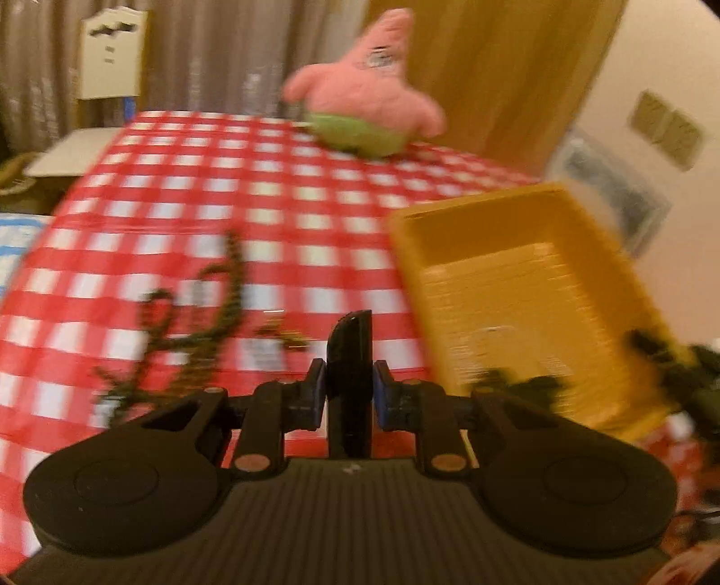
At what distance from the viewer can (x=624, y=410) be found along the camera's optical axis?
19.9 centimetres

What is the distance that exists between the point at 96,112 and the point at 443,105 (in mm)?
1446

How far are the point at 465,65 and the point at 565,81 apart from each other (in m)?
0.240

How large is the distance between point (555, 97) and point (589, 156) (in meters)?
0.212

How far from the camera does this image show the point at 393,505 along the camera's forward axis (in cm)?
4.9

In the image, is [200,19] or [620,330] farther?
[200,19]

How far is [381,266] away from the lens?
0.336 meters

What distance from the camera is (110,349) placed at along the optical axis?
198 mm

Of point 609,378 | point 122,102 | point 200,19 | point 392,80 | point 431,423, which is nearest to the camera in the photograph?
point 431,423

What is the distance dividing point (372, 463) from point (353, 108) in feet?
1.462

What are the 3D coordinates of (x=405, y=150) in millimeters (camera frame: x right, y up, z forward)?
(94, 235, 546)

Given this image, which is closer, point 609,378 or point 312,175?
point 609,378

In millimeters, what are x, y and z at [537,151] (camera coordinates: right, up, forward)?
(416, 299, 624)

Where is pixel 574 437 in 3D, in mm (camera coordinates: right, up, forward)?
(52, -35, 59)

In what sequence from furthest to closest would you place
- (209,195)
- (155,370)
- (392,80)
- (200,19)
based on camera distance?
1. (200,19)
2. (392,80)
3. (209,195)
4. (155,370)

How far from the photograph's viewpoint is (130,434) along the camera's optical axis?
0.060 m

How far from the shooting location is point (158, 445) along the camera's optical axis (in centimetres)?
5.9

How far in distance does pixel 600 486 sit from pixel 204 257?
306mm

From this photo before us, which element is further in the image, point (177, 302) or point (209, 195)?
point (209, 195)

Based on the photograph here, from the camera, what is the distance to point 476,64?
18.59 inches

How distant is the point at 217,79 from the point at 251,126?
95.0 cm

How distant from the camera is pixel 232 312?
0.245 meters

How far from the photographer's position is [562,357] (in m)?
0.262
